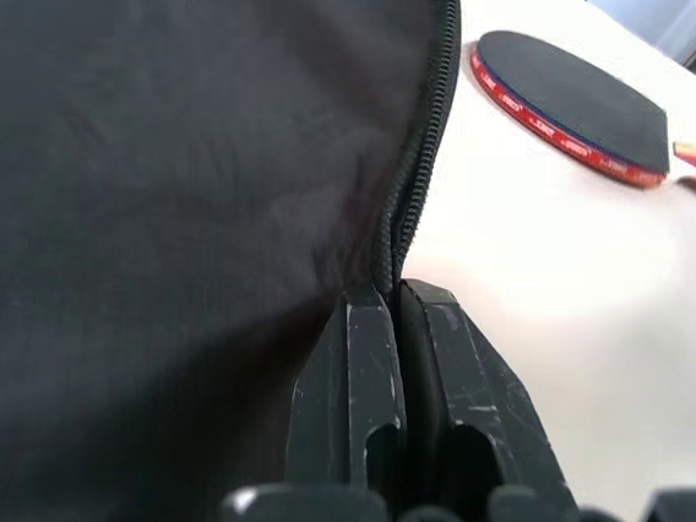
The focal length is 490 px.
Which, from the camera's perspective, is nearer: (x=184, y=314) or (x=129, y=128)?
(x=184, y=314)

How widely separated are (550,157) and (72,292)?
0.29m

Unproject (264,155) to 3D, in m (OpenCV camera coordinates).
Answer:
(-0.023, -0.029, 0.135)

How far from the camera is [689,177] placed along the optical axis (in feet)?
1.18

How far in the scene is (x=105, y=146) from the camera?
125 mm

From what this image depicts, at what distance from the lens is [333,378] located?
6.2 cm

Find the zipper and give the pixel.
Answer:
(417, 181)

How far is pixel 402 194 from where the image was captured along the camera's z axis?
0.313 feet

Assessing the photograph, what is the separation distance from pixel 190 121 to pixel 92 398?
0.08m

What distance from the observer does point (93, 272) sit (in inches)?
4.04

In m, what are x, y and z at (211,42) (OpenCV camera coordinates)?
(-0.045, -0.072, 0.159)

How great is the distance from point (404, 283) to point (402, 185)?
0.074 feet

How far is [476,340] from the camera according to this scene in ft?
0.23

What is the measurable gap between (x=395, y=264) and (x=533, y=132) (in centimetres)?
27.3

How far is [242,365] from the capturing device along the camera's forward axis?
0.10 m

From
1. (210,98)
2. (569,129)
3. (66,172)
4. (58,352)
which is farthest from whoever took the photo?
(569,129)

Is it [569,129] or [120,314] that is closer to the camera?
[120,314]

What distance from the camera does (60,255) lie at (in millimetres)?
103
